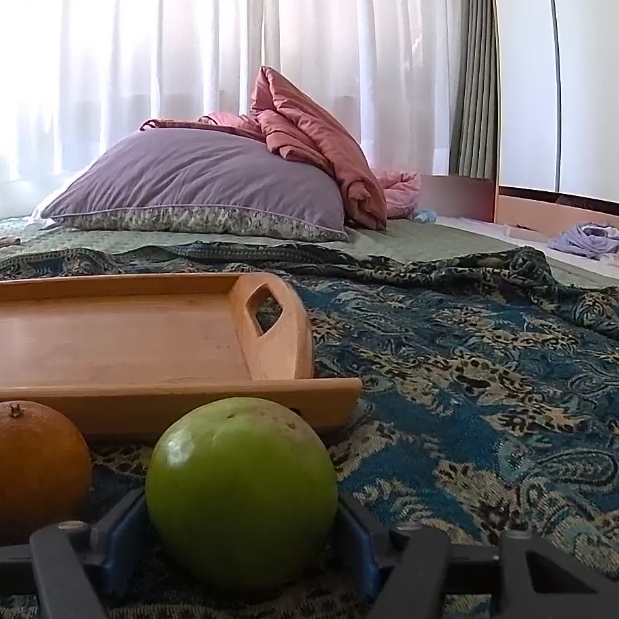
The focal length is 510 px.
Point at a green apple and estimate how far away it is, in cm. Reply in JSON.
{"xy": [242, 490], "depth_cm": 11.3}
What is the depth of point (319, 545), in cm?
12.2
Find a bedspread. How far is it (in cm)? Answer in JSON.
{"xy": [549, 409], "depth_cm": 24.3}
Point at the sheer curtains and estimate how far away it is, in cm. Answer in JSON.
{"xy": [125, 71], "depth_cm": 145.8}
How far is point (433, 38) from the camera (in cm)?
145.1
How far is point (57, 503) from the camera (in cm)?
15.1
